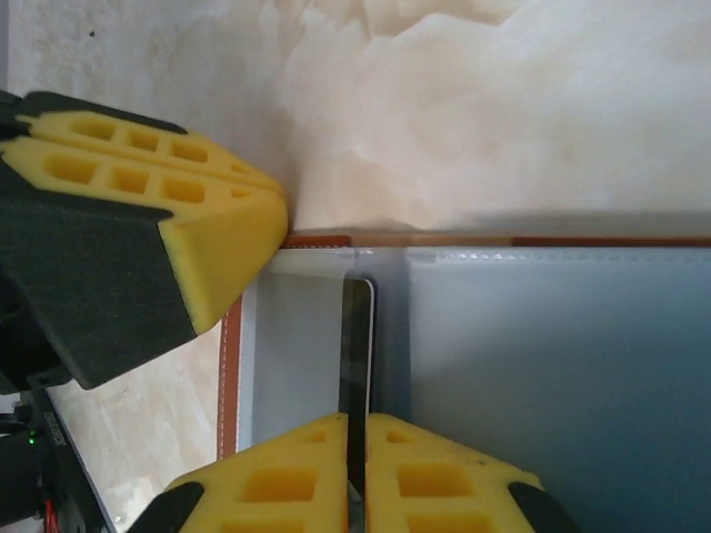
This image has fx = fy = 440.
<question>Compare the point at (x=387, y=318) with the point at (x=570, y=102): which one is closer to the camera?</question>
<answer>Weighing the point at (x=387, y=318) against the point at (x=570, y=102) for camera distance, the nearer is the point at (x=570, y=102).</answer>
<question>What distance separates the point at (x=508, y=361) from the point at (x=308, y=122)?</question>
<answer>Taking depth into account, the point at (x=508, y=361) and the point at (x=308, y=122) are 84 millimeters apart.</answer>
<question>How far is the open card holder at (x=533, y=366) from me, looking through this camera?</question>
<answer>From the viewpoint of this photo, the open card holder at (x=533, y=366) is 80 millimeters away.</answer>
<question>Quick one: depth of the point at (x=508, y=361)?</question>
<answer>Along the camera's viewing axis, the point at (x=508, y=361) is 83 millimeters out.</answer>
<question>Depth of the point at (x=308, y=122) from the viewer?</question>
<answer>From the lens, the point at (x=308, y=122) is about 124 millimeters away.</answer>
